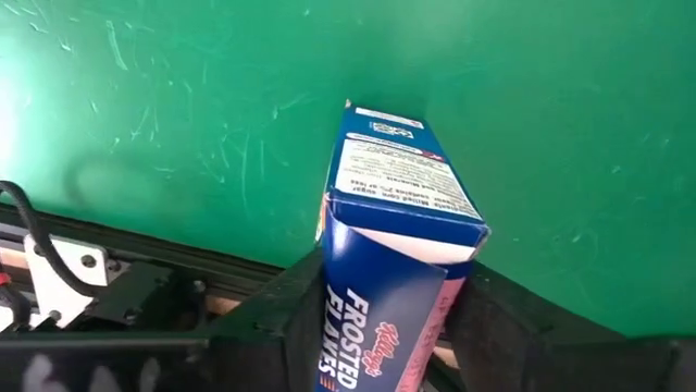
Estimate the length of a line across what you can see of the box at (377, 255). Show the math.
Real span ≈ 3.3 cm
Edges: (321, 244), (467, 273)
Span in the image = √((467 − 321)² + (273 − 244)²) = 149 px
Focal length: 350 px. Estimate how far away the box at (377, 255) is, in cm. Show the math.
Depth = focal length × real span / span in the image = 350 × 3.3 / 149 = 7.8 cm
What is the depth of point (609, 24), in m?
0.16
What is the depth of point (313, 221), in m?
0.21
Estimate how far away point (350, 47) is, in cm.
17.3
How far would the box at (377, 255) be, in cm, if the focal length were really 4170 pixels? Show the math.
Depth = focal length × real span / span in the image = 4170 × 3.3 / 149 = 92.4 cm
